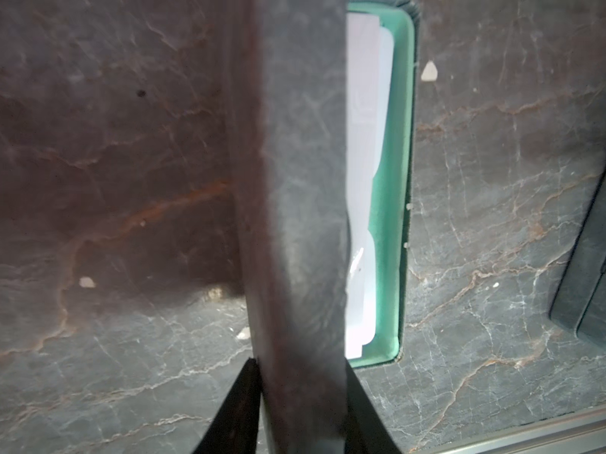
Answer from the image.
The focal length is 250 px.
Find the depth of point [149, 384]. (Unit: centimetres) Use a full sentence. Looking through the camera, point [149, 384] is about 13.7 centimetres away.
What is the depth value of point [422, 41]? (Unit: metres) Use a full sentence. Point [422, 41] lies at roughly 0.124 metres from the camera.
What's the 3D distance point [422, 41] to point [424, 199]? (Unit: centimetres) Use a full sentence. Point [422, 41] and point [424, 199] are 7.3 centimetres apart.
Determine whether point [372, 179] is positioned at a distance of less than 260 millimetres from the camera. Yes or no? Yes
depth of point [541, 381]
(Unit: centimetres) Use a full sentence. The distance between the lens and point [541, 381] is 19.8 centimetres.
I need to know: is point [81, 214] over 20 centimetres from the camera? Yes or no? No
